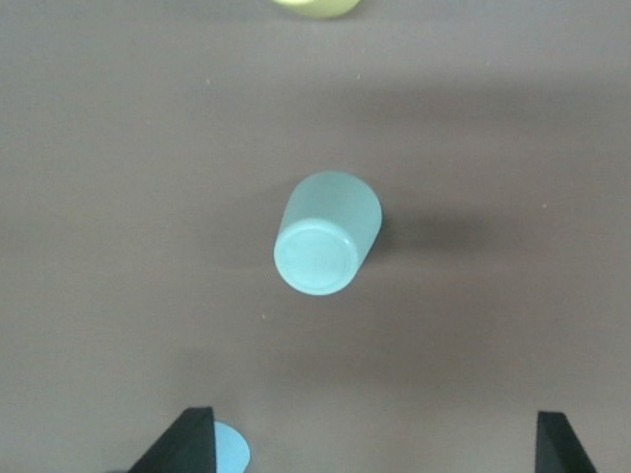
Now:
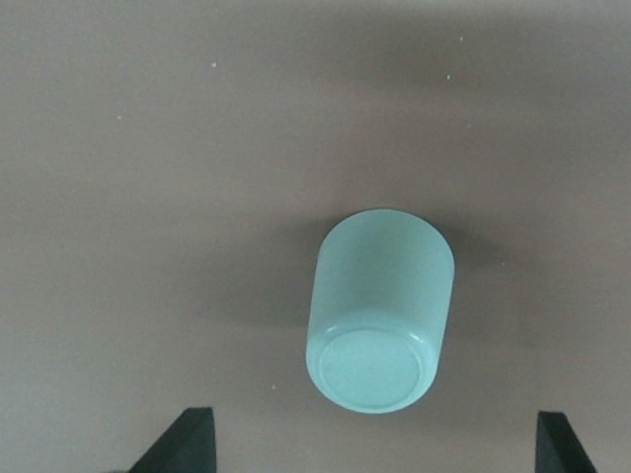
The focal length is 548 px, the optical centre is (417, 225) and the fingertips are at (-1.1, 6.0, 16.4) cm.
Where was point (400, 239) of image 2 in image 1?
[339, 183]
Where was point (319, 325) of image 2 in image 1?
[281, 234]
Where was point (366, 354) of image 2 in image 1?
[311, 249]
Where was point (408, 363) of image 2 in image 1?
[340, 257]
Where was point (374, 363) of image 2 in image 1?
[317, 256]
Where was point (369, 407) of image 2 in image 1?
[316, 289]
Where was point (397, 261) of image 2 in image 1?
[335, 196]
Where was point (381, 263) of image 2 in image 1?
[324, 197]
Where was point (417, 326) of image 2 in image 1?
[347, 235]
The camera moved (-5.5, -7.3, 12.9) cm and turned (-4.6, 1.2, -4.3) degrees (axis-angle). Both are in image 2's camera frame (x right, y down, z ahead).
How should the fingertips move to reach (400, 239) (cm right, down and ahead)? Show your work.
Match in image 1: (339, 183)
Lens distortion: small
Without the rotation = (339, 183) rotated by (4.6, -1.2, 4.3) degrees = (332, 132)
Shift in y = 132 - 239 = -107 px
Pixels from centre = 132 - 225 = -93 px
Depth = (focal length × move down - pixels from centre × move ahead) / shift = (548 × (-7.3) - (-93) × 12.9) / (-107) = (-4000.4 - (-1199.7)) / (-107) = -2800.7 / (-107) = 26.2 cm
Right of the camera = (x - centre x) × depth / focal length = (400 - 417) × 26.2 / 548 = -0.8 cm
Down from the camera = (y - centre y) × depth / focal length = (239 - 225) × 26.2 / 548 = 0.7 cm
From the fingertips = (right, down, depth) - fingertips = (-0.8, 0.7, 26.2) - (-1.1, 6.0, 16.4) = (0.3, -5.3, 9.8) cm
Would closing now pinch that exact spot? no
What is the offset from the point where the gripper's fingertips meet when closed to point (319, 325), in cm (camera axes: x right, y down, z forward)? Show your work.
Match in image 1: (281, 234)
Lens distortion: small
Without the rotation = (281, 234) rotated by (4.6, -1.2, 4.3) degrees = (270, 179)
Shift in y = 179 - 325 = -146 px
Pixels from centre = 179 - 225 = -46 px
Depth = (focal length × move down - pixels from centre × move ahead) / shift = (548 × (-7.3) - (-46) × 12.9) / (-146) = (-4000.4 - (-593.4)) / (-146) = -3407 / (-146) = 23.3 cm
Right of the camera = (x - centre x) × depth / focal length = (319 - 417) × 23.3 / 548 = -4.2 cm
Down from the camera = (y - centre y) × depth / focal length = (325 - 225) × 23.3 / 548 = 4.3 cm
From the fingertips = (right, down, depth) - fingertips = (-4.2, 4.3, 23.3) - (-1.1, 6.0, 16.4) = (-3.1, -1.7, 6.9) cm
Would closing now pinch that exact spot? no
